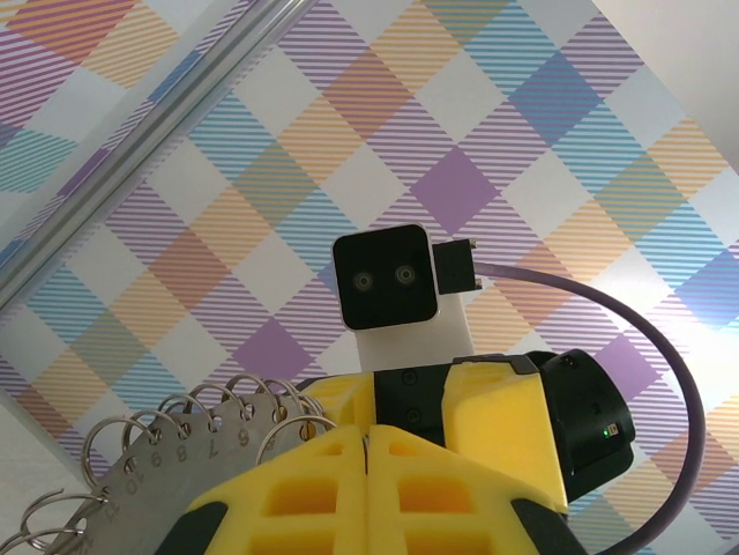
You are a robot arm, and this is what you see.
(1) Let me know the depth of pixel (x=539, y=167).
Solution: About 61.0 centimeters.
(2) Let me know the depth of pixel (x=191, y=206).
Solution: About 64.3 centimeters.
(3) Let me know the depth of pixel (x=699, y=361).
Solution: About 63.5 centimeters.
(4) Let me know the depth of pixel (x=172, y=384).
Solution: About 68.0 centimeters.
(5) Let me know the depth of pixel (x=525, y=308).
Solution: About 63.8 centimeters.
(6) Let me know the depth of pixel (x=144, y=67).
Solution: About 51.7 centimeters.
